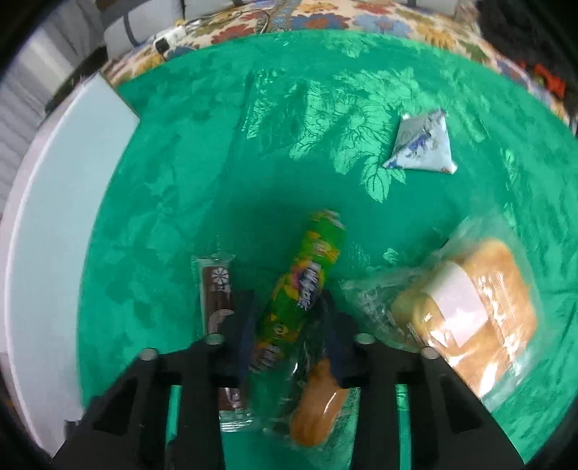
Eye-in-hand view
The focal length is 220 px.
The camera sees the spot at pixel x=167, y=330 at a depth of 0.13 metres.
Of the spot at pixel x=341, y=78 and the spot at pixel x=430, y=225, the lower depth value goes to the spot at pixel x=430, y=225.
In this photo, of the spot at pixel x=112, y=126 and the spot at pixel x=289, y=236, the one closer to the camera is the spot at pixel x=289, y=236.
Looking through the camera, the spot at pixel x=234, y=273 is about 0.13 metres away.
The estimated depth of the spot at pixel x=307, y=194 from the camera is 0.14 metres.
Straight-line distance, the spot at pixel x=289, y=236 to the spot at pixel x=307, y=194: 0.03 metres.
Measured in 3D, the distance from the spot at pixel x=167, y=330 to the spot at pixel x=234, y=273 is 0.07 metres.
